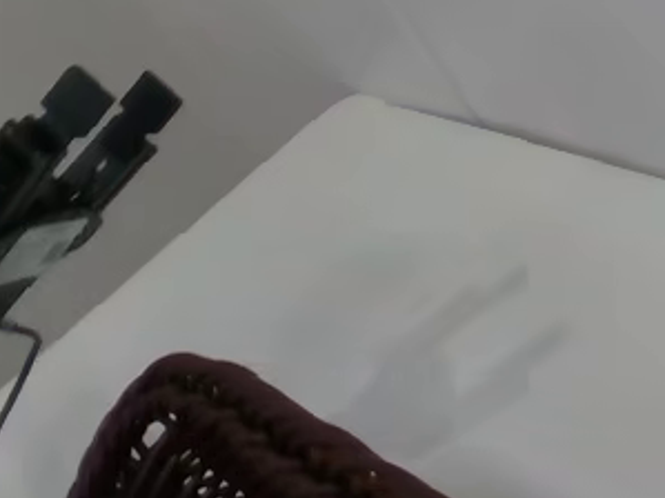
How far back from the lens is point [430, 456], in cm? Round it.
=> 57
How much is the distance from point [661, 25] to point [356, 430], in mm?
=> 231
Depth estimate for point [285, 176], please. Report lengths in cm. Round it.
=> 90
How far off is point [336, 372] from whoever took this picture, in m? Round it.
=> 0.67
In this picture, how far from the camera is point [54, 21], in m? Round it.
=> 1.11
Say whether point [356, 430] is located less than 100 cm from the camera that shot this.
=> Yes.
